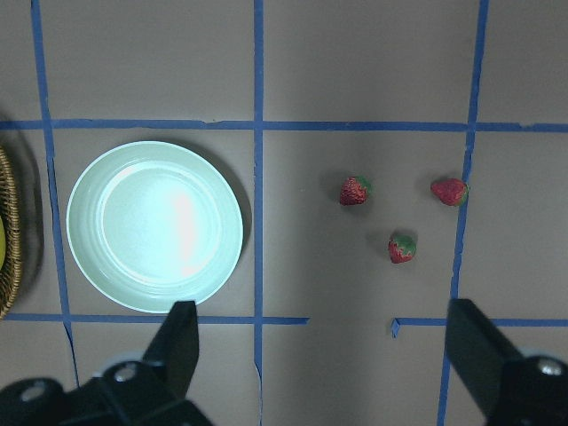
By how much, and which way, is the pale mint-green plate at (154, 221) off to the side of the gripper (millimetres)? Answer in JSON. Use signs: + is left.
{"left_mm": 178}
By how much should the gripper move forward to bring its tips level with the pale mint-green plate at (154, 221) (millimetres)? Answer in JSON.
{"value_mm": 319}
